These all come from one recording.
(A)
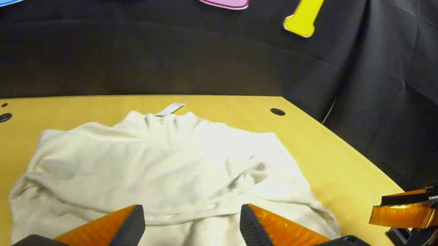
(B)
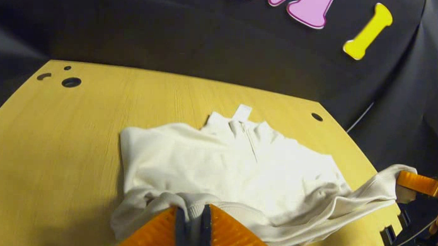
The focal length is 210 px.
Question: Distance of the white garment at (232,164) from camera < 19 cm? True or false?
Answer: false

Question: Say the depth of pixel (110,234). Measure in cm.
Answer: 20.6 cm

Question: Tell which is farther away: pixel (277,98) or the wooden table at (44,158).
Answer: pixel (277,98)

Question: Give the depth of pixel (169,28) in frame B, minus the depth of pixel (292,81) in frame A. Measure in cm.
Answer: -35.0 cm

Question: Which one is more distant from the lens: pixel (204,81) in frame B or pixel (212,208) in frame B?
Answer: pixel (204,81) in frame B

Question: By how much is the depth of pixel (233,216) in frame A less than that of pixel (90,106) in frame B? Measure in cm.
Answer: 12.5 cm

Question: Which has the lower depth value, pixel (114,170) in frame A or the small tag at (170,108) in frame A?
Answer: pixel (114,170) in frame A

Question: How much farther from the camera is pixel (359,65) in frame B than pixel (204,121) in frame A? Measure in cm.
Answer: 10.1 cm

